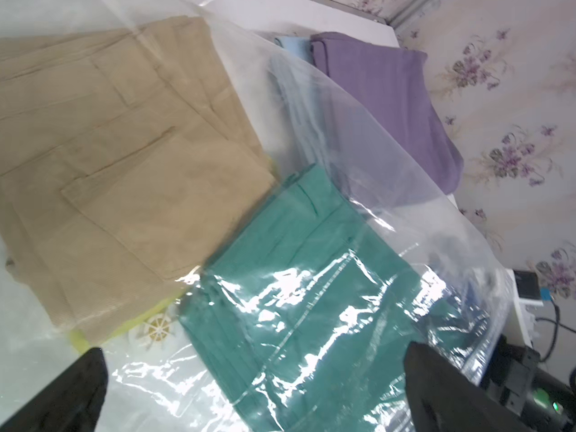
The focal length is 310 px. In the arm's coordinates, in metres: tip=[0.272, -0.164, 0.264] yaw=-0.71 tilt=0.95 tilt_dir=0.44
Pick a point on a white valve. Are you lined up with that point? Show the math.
White valve: at (158, 329)
Going straight down, the gripper lands at: (135, 328)
Gap right in the picture ~ 0.023 m
Gap up in the picture ~ -0.002 m
Picture right, in the arm's axes = (cos(yaw), sin(yaw)) = (cos(-0.71), sin(-0.71)) = (0.758, -0.652)
Picture up, in the arm's axes = (-sin(yaw), cos(yaw)) = (0.652, 0.758)
Move = gap right * picture right + gap up * picture up = 0.023 * (0.758, -0.652) + (-0.002) * (0.652, 0.758) = (0.016, -0.017) m
New position = tip + move = (0.272, -0.164) + (0.016, -0.017) = (0.288, -0.181) m
Distance to move = sqrt(0.016**2 + (-0.017)**2) = 0.023 m
Lined up (within 0.02 m)? 0.023 >= 0.02, so no
